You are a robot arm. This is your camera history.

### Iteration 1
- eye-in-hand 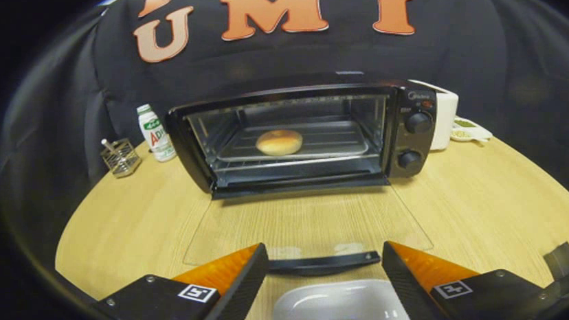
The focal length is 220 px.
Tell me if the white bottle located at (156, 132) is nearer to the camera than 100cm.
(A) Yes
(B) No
(A)

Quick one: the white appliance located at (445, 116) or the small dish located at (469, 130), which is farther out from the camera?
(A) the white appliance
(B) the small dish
(B)

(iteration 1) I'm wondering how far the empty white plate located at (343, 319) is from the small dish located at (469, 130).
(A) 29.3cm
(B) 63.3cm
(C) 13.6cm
(B)

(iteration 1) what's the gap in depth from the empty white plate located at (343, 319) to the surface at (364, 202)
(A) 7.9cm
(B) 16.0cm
(B)


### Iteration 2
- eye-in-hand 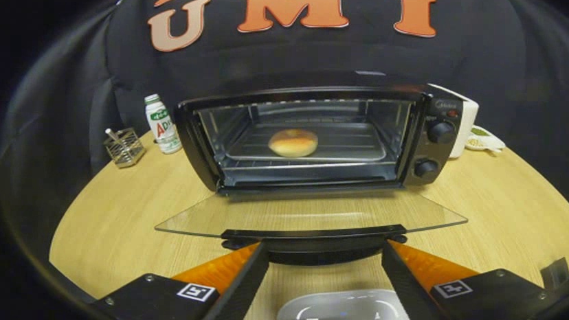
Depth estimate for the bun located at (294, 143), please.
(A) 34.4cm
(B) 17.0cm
(A)

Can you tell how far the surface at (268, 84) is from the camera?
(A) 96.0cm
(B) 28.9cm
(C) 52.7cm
(B)

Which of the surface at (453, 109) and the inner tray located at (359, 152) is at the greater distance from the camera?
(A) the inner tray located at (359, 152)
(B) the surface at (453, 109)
(A)


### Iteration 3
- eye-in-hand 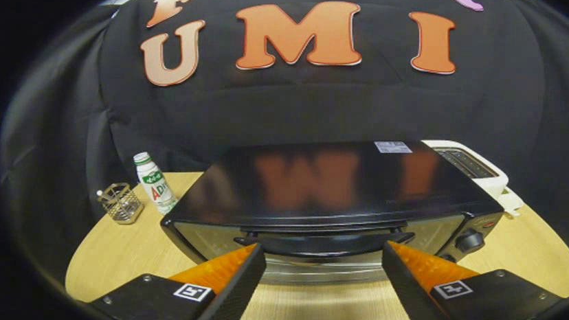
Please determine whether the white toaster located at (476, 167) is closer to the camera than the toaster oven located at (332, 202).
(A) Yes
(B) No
(B)

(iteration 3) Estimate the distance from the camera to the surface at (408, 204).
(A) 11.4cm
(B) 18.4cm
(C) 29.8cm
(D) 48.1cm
(B)


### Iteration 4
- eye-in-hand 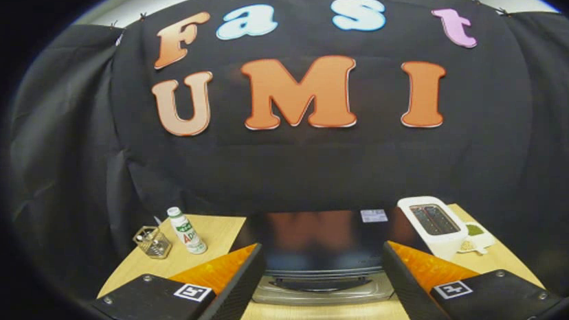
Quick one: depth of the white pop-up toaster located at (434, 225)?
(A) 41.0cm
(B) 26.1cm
(A)

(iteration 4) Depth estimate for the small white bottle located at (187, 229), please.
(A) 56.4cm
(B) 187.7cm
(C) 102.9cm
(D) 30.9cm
(A)

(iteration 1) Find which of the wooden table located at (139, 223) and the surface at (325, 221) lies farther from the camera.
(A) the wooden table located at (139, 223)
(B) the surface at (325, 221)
(A)

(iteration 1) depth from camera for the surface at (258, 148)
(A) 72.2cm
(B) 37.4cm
(B)

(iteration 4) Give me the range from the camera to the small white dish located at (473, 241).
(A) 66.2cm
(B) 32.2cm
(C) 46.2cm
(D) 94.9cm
(C)

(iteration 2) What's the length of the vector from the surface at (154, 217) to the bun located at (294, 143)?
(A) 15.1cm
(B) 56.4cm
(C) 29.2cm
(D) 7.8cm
(C)

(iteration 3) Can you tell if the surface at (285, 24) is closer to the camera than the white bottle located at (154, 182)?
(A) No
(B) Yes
(A)

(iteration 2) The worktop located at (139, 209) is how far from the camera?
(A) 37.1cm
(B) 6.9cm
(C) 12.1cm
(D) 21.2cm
(A)

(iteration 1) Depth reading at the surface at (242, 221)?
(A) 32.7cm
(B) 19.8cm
(A)

